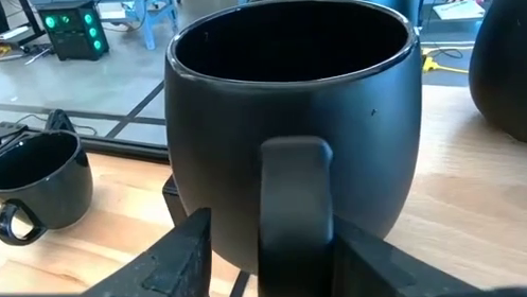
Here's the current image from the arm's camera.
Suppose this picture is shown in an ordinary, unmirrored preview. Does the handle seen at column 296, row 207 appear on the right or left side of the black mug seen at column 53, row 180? right
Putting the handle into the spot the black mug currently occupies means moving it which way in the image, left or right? left
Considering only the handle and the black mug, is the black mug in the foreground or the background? the background
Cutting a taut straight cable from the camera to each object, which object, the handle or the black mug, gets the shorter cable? the handle
